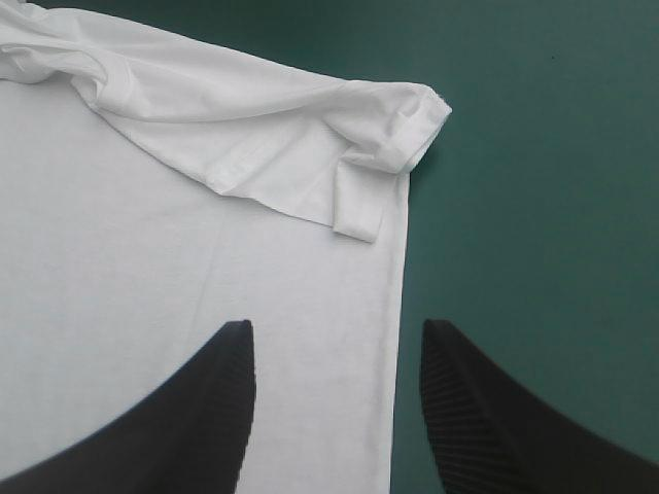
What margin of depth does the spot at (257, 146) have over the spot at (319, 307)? 81 millimeters.
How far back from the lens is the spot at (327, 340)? 390 millimeters.
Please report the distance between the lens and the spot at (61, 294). 415 millimeters.
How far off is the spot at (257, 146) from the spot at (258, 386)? 223 millimeters.
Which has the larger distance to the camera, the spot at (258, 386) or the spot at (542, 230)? The spot at (542, 230).
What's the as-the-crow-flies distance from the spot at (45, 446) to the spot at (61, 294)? 115 millimeters.
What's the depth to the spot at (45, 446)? 358 millimeters.
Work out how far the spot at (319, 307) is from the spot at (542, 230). 199 millimeters.
